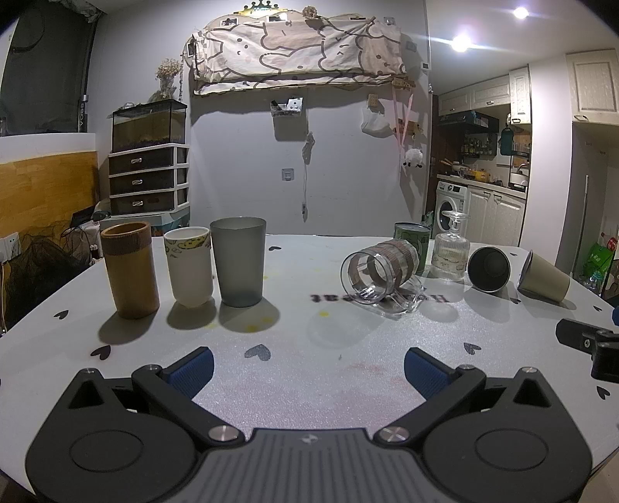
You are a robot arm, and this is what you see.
Prompt: Estimate the camera's range to the surface at (277, 156). (in cm) Round it.
Response: 116 centimetres

Prompt: Which one is closer to the lens, the brown cylinder cup near (130, 270) or the surface at (343, 301), in this image?
Response: The brown cylinder cup near (130, 270)

Prompt: Which is further into the scene, the white cup near (190, 266) or the surface at (280, 110)?
Response: The surface at (280, 110)

Prompt: As seen in the photo, which lies farther from the camera: the grey tumbler near (240, 261) or the surface at (295, 435)?
Response: The grey tumbler near (240, 261)

Prompt: depth check: the surface at (549, 356) vs the surface at (158, 200), which is farther
Response: The surface at (158, 200)

Prompt: What's the z-distance of the surface at (148, 280) from the camera in cm? Round it.
Response: 33 centimetres

Prompt: What's the distance between the brown cylinder cup near (130, 270) and the white cup near (190, 266) in cm? Round it.
Response: 8 centimetres

